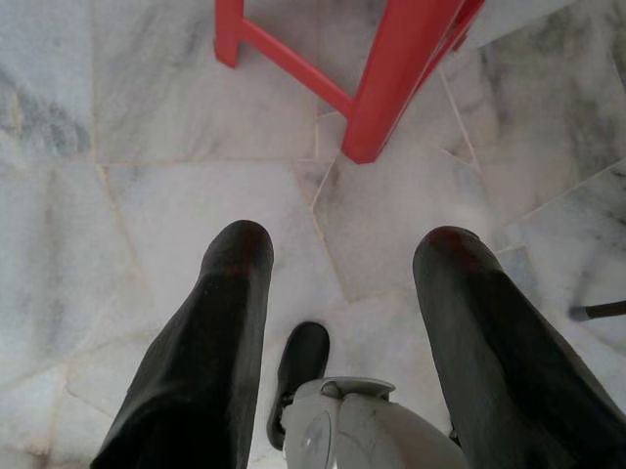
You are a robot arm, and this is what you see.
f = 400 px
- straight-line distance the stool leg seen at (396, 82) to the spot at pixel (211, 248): 419 millimetres.
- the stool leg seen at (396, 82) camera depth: 453 millimetres.
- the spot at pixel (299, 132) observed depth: 673 millimetres.
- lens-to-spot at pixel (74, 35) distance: 653 millimetres.
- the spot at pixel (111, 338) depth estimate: 607 millimetres.
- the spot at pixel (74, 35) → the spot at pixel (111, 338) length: 501 millimetres.
